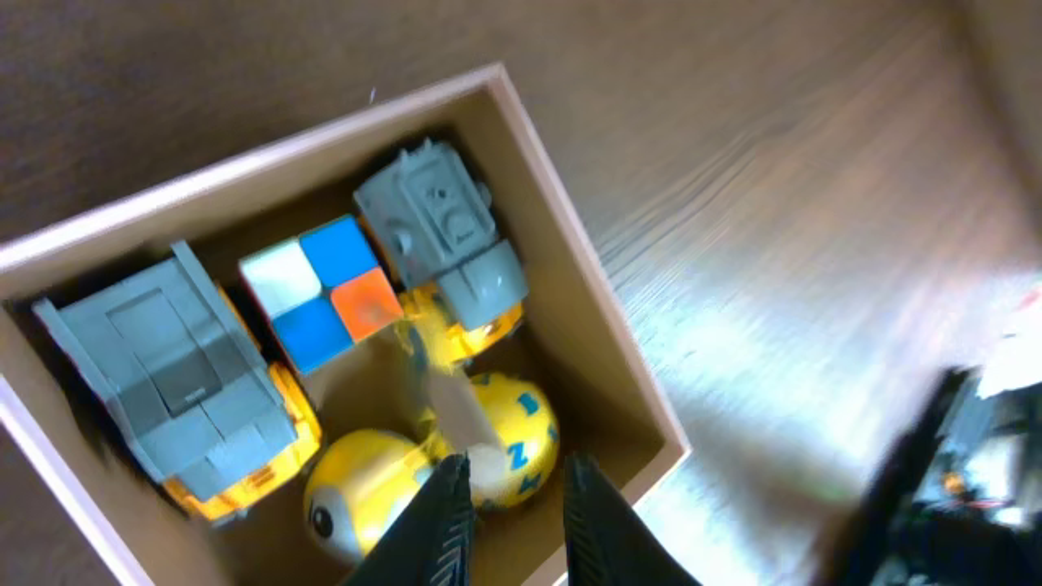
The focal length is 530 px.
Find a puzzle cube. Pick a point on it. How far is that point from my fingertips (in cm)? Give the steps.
Where the fingertips would meet: at (517, 481), depth ≈ 9.5 cm
Puzzle cube: at (316, 279), depth ≈ 21.9 cm
Ahead = object depth - fingertip depth = 21.9 - 9.5 = 12.4 cm
Right of the fingertips ≈ -8.5 cm
Down from the fingertips ≈ -4.0 cm
Straight-line distance = √(ahead² + right² + down²) = √(12.4² + (-8.5)² + (-4.0)²) = 15.6 cm
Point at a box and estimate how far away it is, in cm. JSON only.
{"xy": [118, 243], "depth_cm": 16.7}
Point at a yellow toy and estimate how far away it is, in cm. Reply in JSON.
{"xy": [370, 474], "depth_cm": 22.0}
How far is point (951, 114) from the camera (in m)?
0.582
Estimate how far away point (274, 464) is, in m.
0.199
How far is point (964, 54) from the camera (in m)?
0.609
